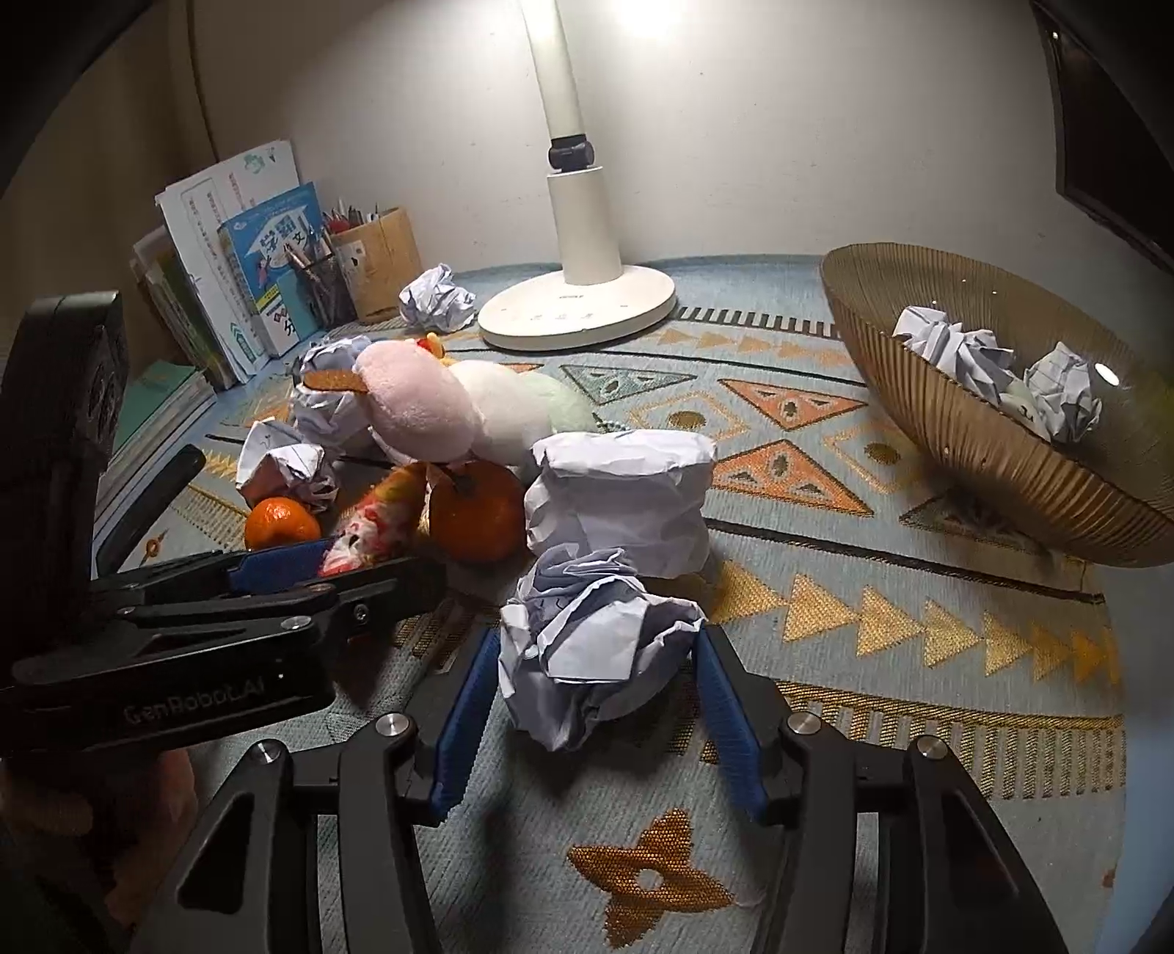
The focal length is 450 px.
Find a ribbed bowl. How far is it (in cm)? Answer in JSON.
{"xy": [976, 456], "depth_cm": 10.7}
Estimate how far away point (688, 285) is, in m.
0.348
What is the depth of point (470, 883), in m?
0.094
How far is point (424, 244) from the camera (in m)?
0.440
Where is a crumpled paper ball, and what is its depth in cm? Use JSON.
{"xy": [588, 654], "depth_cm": 9.9}
